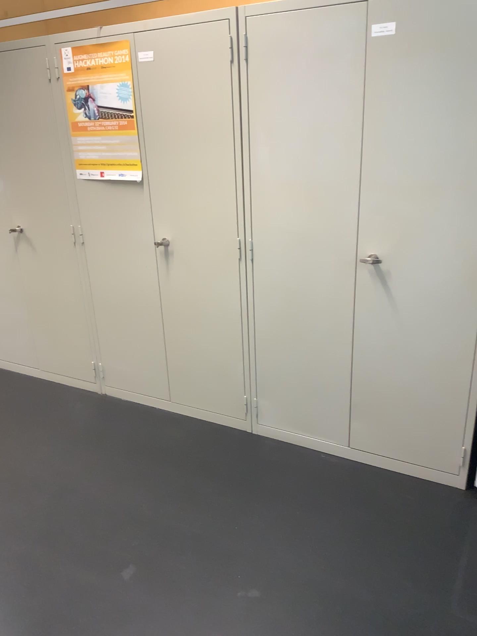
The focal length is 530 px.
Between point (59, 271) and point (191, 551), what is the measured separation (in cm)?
172

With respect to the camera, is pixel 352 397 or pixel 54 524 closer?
pixel 54 524

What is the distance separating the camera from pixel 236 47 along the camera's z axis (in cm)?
207

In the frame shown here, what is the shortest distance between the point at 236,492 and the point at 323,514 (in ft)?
1.24

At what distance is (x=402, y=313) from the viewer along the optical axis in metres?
2.10

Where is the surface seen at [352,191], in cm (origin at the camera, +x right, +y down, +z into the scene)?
(44, -46, 204)

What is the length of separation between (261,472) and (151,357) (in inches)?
34.6

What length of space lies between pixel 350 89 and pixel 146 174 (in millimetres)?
1017

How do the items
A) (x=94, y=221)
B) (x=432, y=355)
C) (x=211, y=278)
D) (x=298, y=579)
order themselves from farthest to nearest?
(x=94, y=221) > (x=211, y=278) > (x=432, y=355) > (x=298, y=579)

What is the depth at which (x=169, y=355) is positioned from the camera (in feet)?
9.14

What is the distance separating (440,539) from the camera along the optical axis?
196cm

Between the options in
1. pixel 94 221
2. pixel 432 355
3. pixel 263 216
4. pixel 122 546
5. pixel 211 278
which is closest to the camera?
pixel 122 546

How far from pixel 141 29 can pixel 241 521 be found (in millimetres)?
2077

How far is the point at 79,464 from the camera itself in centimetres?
246

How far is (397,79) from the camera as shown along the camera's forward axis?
1839 mm

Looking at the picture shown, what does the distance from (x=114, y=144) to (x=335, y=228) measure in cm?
114

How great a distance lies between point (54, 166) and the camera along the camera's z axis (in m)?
2.72

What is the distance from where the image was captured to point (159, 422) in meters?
2.81

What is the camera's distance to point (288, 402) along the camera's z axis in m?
2.51

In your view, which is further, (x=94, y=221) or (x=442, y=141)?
(x=94, y=221)

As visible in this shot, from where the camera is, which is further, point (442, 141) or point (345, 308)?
point (345, 308)

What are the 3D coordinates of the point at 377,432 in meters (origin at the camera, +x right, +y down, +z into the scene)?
(0.62, 0.54, 2.34)

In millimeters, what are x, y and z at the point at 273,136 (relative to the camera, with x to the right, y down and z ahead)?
(144, -699, 2121)
